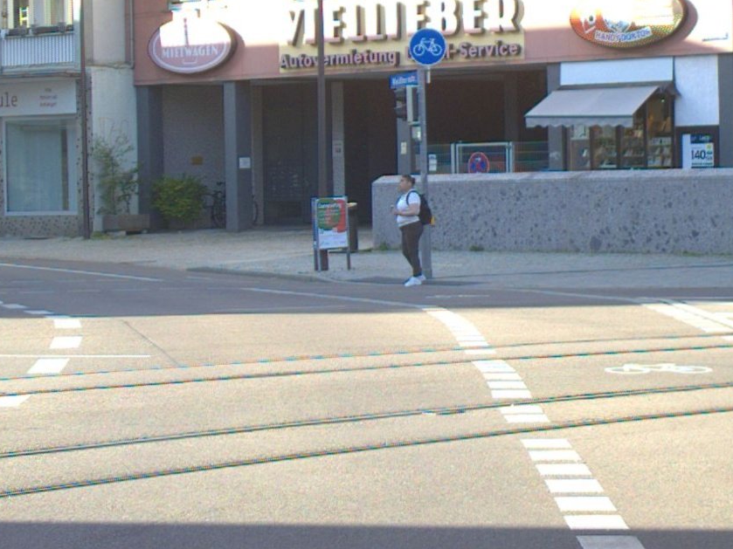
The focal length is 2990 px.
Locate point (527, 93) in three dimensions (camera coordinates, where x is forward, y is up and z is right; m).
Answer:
(76.02, 4.57, 4.08)

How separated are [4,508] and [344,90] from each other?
5996 cm

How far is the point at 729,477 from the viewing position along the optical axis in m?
14.8

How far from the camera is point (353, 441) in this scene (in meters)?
16.7

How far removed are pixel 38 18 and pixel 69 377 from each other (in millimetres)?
52782

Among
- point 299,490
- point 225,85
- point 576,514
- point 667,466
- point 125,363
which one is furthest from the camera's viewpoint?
point 225,85

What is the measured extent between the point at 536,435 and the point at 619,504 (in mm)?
3163

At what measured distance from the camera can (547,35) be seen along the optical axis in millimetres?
63274

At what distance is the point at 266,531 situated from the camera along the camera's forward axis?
1282 cm

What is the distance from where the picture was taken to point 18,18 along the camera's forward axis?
74.1 m

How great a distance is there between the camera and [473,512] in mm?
13337

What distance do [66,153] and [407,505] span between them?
61.0m

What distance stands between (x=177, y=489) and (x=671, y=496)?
2369 mm

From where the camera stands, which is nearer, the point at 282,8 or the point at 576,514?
the point at 576,514

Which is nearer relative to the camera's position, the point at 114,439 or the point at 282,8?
the point at 114,439

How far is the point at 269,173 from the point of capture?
69.9 m

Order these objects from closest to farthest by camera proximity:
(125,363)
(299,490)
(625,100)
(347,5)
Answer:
(299,490) < (125,363) < (625,100) < (347,5)

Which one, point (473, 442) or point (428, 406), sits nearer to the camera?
point (473, 442)

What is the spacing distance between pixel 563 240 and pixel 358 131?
19.0 meters

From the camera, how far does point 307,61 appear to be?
224ft

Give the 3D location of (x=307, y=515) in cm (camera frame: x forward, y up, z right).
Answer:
(1326, -106, -26)

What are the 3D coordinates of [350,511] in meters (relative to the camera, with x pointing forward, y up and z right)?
(13.40, -1.05, -0.07)

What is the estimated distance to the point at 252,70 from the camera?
229ft
